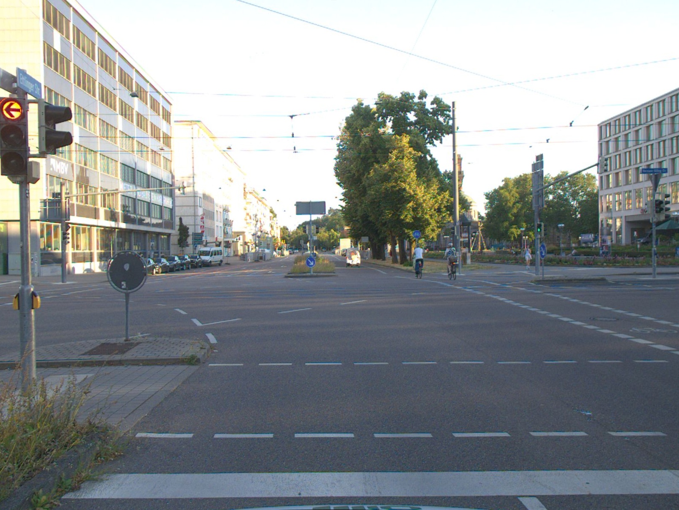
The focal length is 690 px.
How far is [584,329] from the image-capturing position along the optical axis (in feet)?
45.5

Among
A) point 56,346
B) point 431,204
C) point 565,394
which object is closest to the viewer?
point 565,394

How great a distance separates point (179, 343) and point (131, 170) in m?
71.3

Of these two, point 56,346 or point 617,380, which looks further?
point 56,346

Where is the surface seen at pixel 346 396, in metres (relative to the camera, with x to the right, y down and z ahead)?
(0.07, 1.48, 7.53)

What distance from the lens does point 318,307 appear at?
18.8 metres

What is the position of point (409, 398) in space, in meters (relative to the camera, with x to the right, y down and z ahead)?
(0.76, 1.48, 7.46)

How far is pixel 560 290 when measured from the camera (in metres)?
22.7

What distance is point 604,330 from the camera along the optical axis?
13538 millimetres

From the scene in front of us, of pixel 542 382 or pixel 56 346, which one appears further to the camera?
pixel 56 346

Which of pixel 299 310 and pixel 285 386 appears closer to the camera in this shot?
pixel 285 386

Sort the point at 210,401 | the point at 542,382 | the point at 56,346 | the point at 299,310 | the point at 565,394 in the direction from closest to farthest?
the point at 210,401
the point at 565,394
the point at 542,382
the point at 56,346
the point at 299,310

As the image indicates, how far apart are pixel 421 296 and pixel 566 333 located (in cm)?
915

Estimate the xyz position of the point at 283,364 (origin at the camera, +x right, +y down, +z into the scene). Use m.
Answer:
(-0.79, 1.48, 9.75)

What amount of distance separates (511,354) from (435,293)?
39.4 ft

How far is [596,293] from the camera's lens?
21.3 metres

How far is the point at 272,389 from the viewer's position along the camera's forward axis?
26.3ft

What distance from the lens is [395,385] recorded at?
27.0 ft

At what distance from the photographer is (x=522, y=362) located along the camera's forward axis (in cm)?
1000

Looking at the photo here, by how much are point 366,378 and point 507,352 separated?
3259 mm

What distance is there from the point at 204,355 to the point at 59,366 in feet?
6.62

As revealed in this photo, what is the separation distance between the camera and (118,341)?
11.6 meters

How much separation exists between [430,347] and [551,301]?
8966mm
